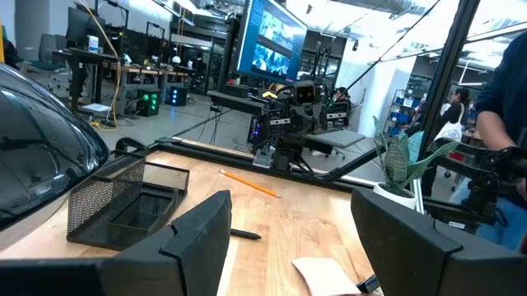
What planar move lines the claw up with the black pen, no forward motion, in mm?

left by 52 millimetres, then down by 224 millimetres

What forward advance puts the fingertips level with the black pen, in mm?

270 millimetres

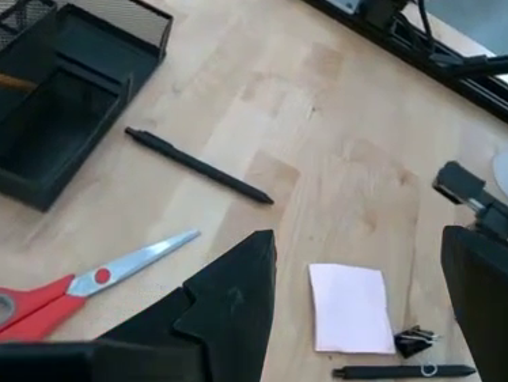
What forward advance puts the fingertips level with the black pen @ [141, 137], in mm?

270 millimetres

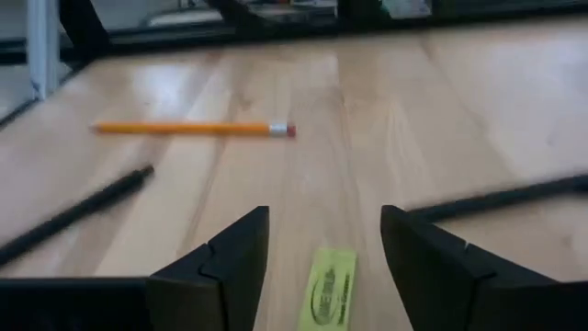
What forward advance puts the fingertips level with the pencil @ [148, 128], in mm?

147 millimetres

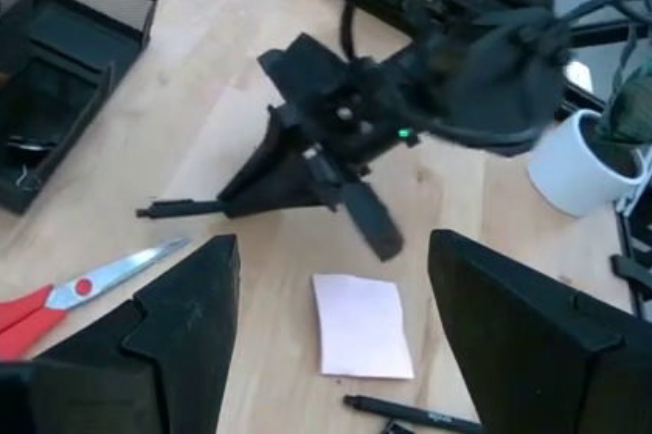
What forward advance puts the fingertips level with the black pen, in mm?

169 millimetres

